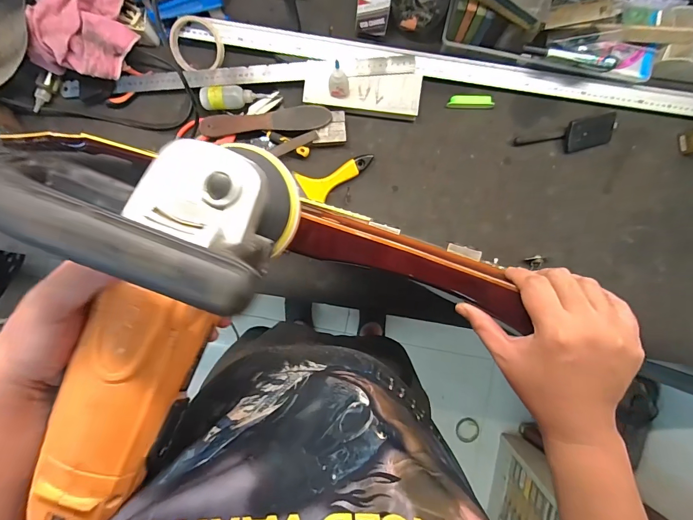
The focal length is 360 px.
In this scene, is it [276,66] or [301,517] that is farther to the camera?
[276,66]

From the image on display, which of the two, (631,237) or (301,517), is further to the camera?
(631,237)

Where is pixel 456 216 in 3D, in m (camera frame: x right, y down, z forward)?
(0.200, -0.078, 0.652)

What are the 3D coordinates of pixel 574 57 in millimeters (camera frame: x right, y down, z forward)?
(360, -320, 567)

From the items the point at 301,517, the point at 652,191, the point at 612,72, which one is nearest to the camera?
the point at 301,517

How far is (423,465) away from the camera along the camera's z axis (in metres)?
0.274

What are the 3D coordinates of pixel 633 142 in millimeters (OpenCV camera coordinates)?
(505, -207, 630)

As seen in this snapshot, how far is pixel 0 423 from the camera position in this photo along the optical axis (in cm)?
24.6

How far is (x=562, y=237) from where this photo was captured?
63.5cm

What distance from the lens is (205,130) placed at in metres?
0.631

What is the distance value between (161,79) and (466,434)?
1.504 metres

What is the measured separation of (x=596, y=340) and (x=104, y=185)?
41.5 cm

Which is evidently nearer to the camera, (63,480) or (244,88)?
(63,480)

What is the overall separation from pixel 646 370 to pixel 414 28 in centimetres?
124.9

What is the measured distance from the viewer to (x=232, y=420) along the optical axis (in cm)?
29.6

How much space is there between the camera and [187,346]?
0.827ft

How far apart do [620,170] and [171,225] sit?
733 mm

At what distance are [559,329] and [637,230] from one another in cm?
50.4

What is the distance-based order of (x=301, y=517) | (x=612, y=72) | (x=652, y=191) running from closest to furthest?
(x=301, y=517) < (x=612, y=72) < (x=652, y=191)

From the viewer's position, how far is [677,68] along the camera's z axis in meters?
0.581

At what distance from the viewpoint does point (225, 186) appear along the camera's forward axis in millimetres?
256

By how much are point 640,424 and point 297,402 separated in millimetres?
1329

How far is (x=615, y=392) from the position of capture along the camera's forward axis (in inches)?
12.02
